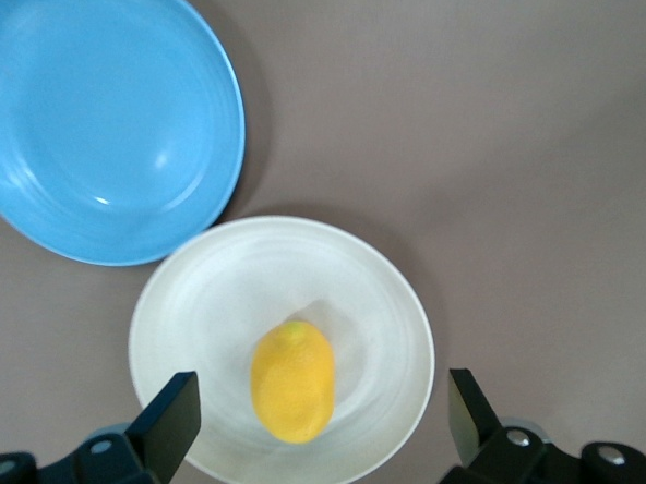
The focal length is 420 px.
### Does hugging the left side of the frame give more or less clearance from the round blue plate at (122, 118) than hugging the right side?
less

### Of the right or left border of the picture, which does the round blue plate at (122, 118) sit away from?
right

